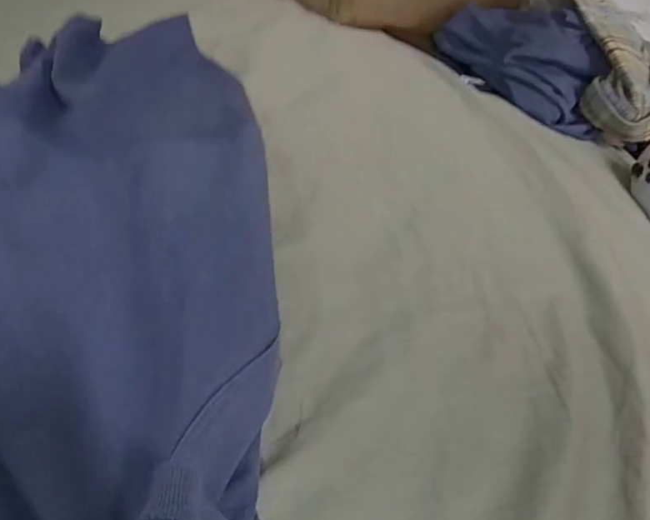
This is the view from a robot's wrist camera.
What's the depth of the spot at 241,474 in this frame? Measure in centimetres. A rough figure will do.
Around 13 centimetres.
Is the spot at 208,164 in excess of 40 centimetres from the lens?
No.
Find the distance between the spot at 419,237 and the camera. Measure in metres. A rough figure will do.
0.25 metres.
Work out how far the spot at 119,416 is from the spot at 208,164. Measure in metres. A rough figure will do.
Roughly 0.13 metres in a straight line.
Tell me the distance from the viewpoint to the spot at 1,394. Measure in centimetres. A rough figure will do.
I'd say 13 centimetres.
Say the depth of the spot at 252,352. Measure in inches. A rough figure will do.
It's about 6 inches away.
